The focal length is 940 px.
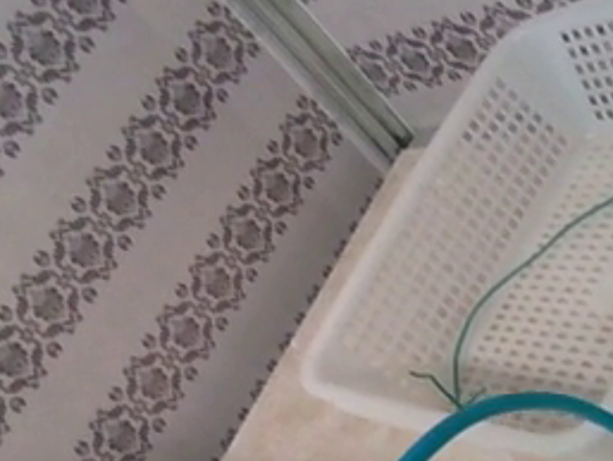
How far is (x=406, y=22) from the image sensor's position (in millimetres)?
904

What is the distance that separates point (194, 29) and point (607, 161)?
399 mm

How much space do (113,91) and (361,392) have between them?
1.330 feet

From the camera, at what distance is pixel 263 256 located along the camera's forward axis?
0.96m

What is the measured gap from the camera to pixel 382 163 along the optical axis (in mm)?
1049

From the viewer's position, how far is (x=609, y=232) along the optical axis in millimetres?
705

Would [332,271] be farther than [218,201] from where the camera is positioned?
Yes

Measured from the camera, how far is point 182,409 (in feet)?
2.96

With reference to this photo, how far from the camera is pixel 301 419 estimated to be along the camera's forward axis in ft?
2.66

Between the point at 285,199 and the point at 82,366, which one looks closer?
the point at 82,366

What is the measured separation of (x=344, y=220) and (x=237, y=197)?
13.8cm

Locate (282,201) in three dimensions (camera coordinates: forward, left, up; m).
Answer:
(0.981, 0.026, 0.028)

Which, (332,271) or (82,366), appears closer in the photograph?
(82,366)

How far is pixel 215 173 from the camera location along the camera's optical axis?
934 mm

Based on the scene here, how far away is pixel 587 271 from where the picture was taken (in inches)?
27.29

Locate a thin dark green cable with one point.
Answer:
[578, 220]

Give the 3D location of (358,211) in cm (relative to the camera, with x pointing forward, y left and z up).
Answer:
(104.3, -5.5, 1.9)

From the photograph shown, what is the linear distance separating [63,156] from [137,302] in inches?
5.90
